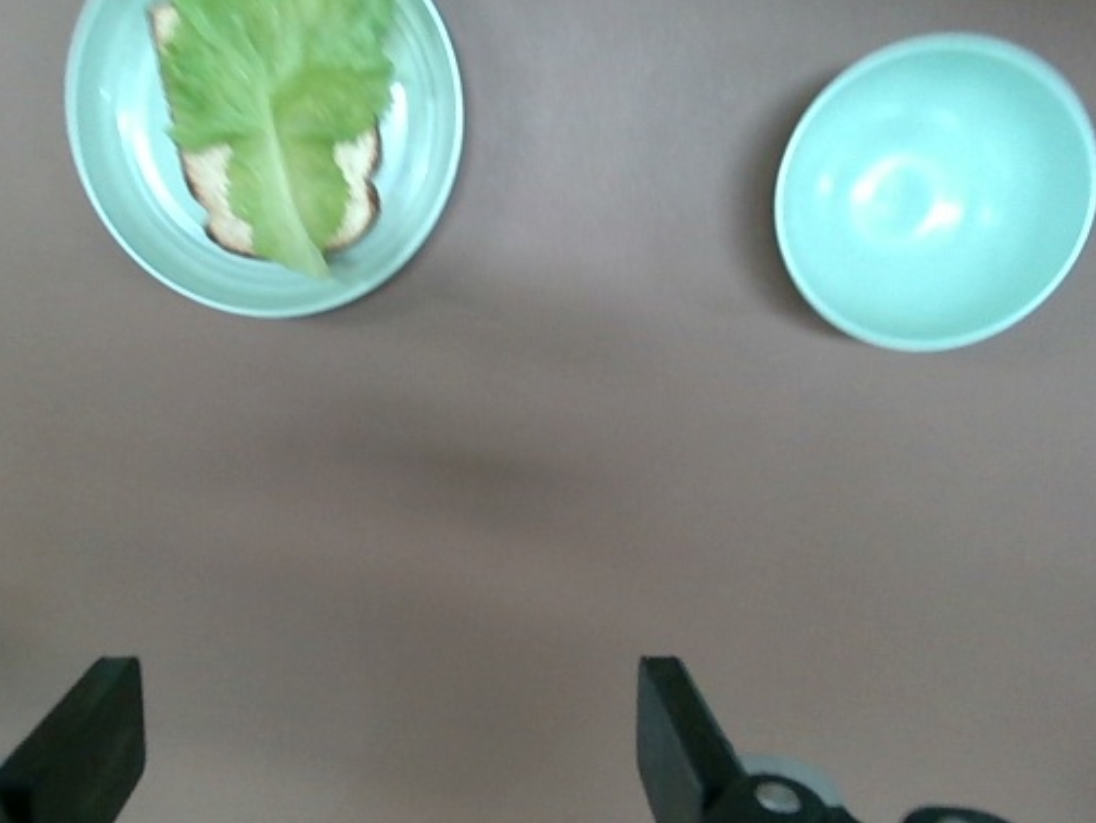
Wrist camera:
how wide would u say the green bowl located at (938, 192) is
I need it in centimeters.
about 13.7 centimeters
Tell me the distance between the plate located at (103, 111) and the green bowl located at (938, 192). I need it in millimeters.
about 417 millimeters
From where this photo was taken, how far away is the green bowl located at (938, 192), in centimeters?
about 40.4 centimeters
